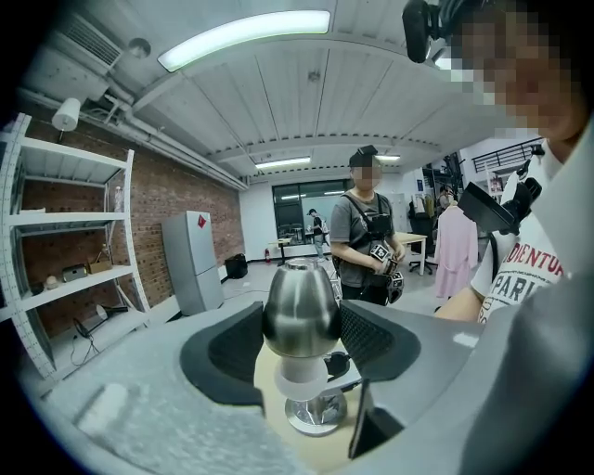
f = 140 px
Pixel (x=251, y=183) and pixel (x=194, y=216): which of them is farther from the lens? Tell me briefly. Pixel (x=251, y=183) sits farther back.
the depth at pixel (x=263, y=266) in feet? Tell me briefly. Somewhere near 12.8 ft.
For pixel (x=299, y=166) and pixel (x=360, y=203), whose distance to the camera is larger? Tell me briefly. Pixel (x=299, y=166) is more distant.
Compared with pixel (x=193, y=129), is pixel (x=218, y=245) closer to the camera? Nope.
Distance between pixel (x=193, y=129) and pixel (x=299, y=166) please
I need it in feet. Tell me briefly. Just about 9.3 ft.
